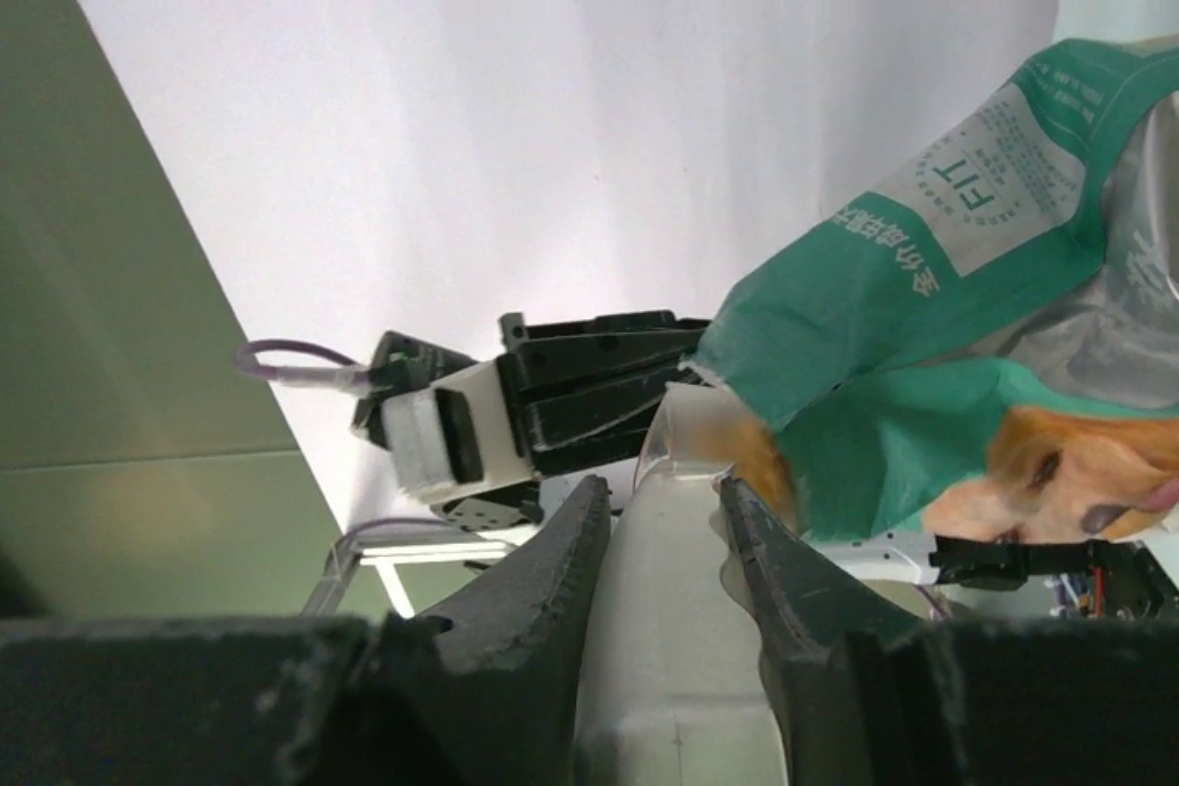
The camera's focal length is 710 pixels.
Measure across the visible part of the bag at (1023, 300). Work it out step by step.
True span ≈ 17.4 cm
Endpoints: (1023, 66), (1023, 539)
Span in pixels = 539 − 66 = 473 px
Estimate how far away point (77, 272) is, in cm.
132.7
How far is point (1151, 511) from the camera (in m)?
0.222
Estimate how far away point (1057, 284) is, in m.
0.219
